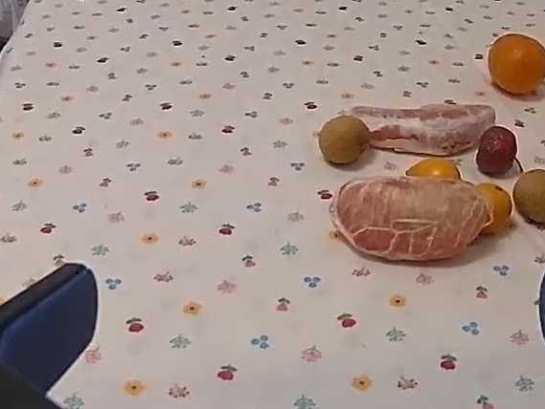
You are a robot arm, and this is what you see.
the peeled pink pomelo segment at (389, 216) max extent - 7.2 cm.
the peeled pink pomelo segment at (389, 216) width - 3.7 cm.
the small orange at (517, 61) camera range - 44.5 cm.
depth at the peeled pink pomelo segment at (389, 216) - 31.7 cm.
